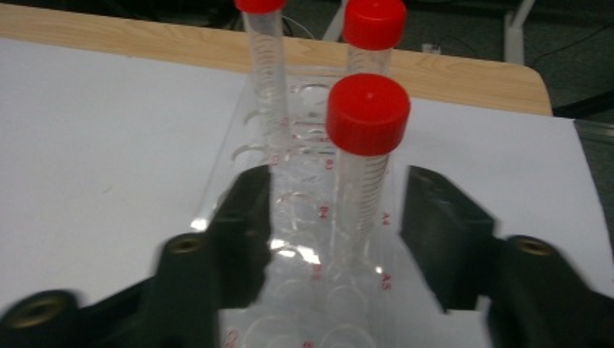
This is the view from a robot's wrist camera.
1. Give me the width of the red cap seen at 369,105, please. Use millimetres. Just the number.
20
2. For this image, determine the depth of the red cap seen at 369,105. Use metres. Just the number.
0.076
